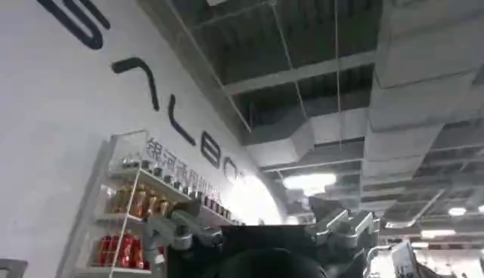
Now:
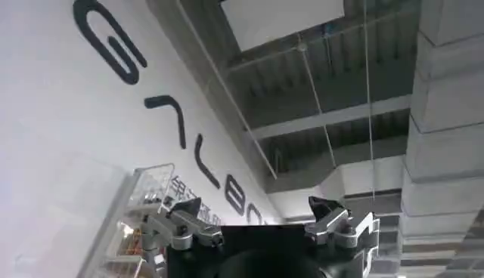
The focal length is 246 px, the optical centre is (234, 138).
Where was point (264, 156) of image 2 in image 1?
[238, 111]
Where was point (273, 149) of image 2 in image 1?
[247, 103]
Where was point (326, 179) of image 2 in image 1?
[298, 130]
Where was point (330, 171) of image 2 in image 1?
[301, 123]
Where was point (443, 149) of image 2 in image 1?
[404, 98]
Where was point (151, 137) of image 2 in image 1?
[120, 97]
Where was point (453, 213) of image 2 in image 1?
[407, 156]
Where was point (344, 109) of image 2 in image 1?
[315, 63]
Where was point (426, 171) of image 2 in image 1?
[388, 119]
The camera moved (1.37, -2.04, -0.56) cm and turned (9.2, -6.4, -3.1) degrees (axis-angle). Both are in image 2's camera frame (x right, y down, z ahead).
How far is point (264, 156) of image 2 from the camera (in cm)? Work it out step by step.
Match in image 1: (238, 111)
Lens distortion: small
With the camera's turn undone = (238, 111) rotated by (-9.2, 6.4, 3.1) degrees = (266, 152)
Shift in y = 152 - 156 = -4 px, too small to triangulate
Estimated depth: about 217.3 cm
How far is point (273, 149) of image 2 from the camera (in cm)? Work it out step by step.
Match in image 1: (247, 103)
Lens distortion: small
With the camera's turn undone = (247, 103) rotated by (-9.2, 6.4, 3.1) degrees = (275, 144)
Shift in y = 144 - 149 = -5 px, too small to triangulate
Estimated depth: about 229.2 cm
